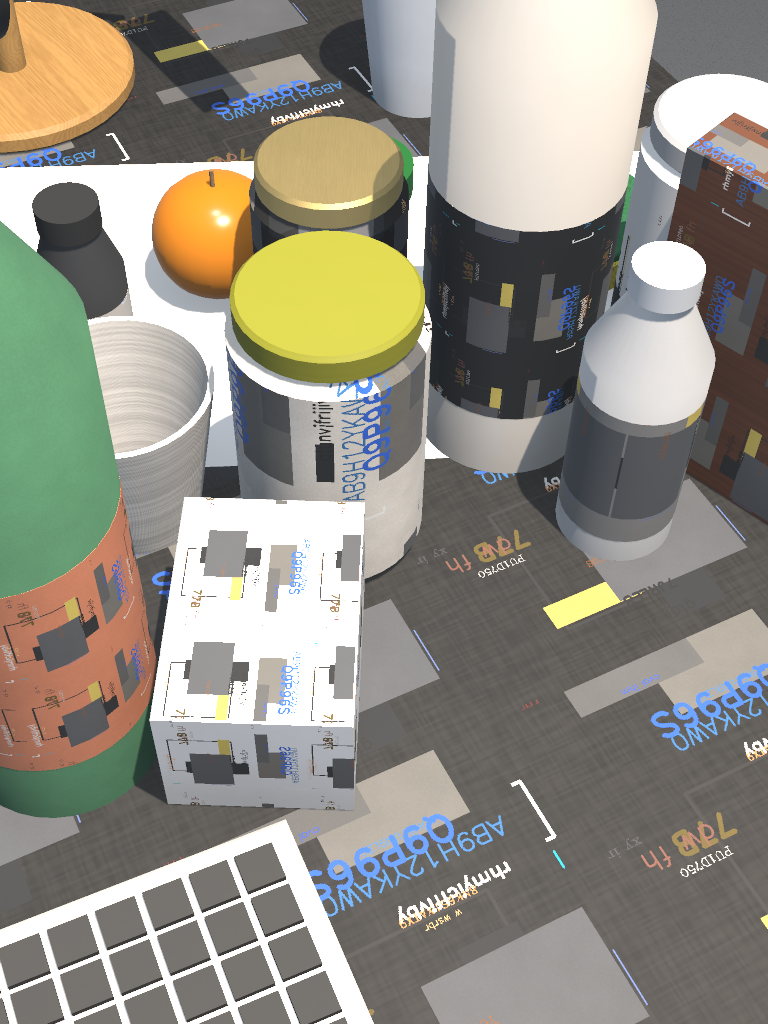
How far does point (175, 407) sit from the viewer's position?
679 mm

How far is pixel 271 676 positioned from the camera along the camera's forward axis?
0.549 m

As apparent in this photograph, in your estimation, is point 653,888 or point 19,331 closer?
point 19,331

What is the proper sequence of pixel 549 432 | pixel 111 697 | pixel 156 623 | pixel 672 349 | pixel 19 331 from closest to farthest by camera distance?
pixel 19 331
pixel 111 697
pixel 672 349
pixel 156 623
pixel 549 432

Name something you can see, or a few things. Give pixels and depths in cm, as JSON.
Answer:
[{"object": "box", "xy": [262, 655], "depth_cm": 55.5}]

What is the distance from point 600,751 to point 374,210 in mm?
274

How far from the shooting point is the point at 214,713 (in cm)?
53.8

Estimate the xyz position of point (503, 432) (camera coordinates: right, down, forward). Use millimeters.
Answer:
(58, -39, 685)

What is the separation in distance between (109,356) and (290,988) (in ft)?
0.999

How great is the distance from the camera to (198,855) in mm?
560

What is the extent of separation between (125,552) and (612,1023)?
0.256m

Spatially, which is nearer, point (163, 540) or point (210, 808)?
point (210, 808)

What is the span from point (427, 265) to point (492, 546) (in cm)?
13.8

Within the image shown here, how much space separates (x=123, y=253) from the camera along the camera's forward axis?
0.811 m

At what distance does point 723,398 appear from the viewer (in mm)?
660

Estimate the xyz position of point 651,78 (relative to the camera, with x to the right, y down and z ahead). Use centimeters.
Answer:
(17.7, -28.8, 93.0)

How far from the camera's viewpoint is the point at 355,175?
2.210 feet

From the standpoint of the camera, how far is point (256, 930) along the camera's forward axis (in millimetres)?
541
